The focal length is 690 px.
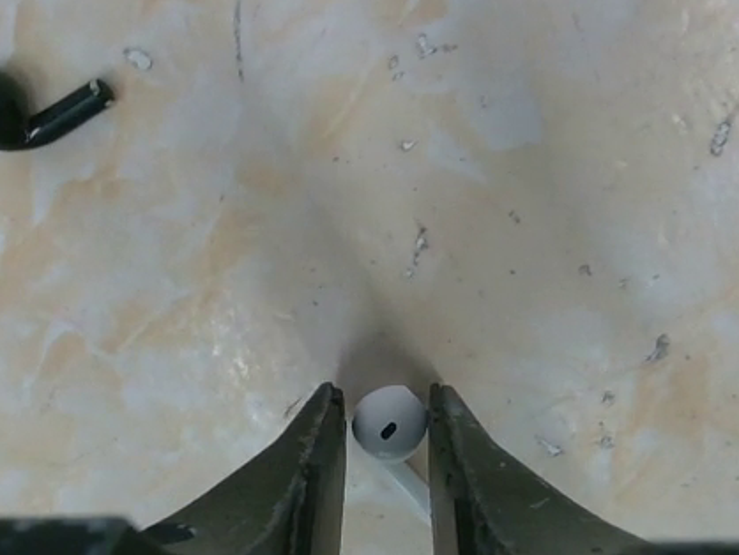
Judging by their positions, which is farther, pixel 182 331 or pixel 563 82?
pixel 182 331

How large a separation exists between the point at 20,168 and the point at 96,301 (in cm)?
3.3

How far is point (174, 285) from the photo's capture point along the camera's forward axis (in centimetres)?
15.3

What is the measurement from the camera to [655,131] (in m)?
0.131

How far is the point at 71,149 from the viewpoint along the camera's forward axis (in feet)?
0.491

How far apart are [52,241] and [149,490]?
63mm

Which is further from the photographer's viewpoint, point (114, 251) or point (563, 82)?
point (114, 251)

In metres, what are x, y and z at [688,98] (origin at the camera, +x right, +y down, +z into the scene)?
(0.060, -0.034, 0.129)

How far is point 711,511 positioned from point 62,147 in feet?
0.528

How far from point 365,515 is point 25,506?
0.087 meters

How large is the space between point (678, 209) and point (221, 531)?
0.105 metres

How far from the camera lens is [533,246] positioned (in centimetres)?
13.9

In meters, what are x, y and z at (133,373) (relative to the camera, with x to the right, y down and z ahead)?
(-0.054, 0.022, 0.159)

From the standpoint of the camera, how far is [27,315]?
0.160 m

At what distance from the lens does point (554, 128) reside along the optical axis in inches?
5.28

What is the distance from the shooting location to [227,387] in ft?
0.513

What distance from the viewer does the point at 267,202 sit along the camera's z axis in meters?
0.146

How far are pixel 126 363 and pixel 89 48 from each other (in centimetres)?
6.8

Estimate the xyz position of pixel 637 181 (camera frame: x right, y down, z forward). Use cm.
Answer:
(5.2, -1.9, 13.4)

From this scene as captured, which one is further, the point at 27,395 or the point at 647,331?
the point at 27,395

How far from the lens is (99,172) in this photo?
0.150m
